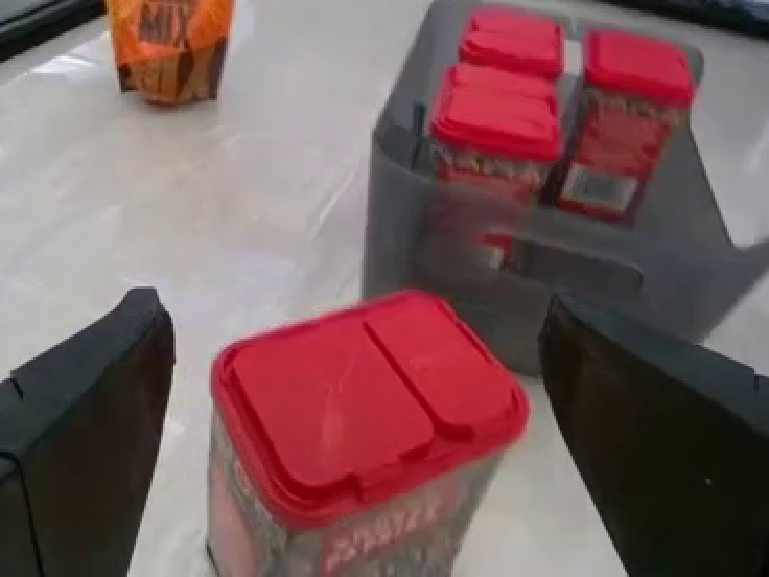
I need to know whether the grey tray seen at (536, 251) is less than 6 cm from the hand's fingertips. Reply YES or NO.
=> NO.
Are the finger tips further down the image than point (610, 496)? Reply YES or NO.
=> NO.
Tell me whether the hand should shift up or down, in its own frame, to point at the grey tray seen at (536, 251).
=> Move the gripper down.
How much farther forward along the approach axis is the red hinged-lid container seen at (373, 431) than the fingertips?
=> That'd be 2.2 cm.
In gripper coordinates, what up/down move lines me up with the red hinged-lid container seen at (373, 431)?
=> You'd move 3.8 cm down.
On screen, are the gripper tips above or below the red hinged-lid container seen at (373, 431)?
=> In the picture, the gripper tips are above the red hinged-lid container seen at (373, 431).
